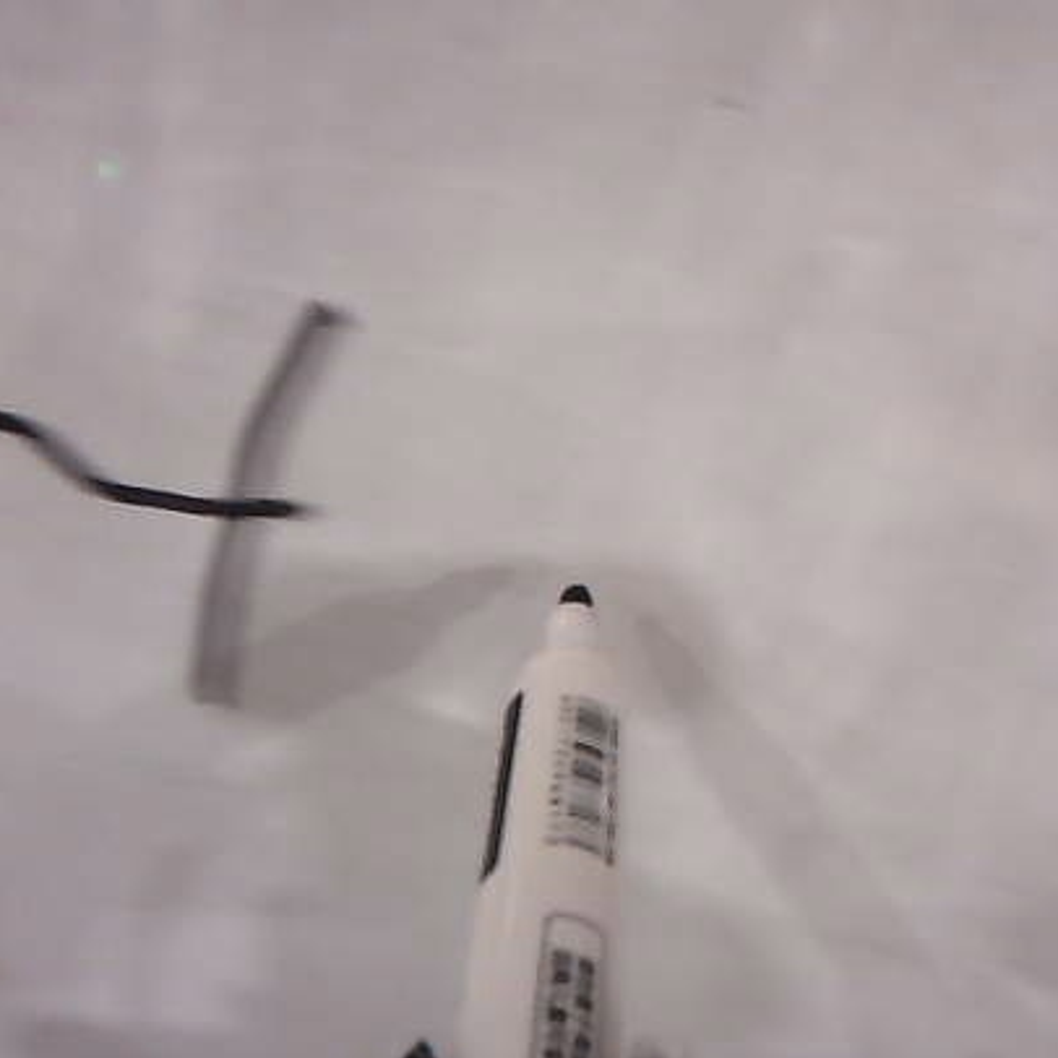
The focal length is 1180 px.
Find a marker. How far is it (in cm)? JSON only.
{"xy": [535, 1030], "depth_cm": 9.7}
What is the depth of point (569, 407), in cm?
17.1
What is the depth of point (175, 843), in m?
0.210
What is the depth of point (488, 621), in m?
0.186
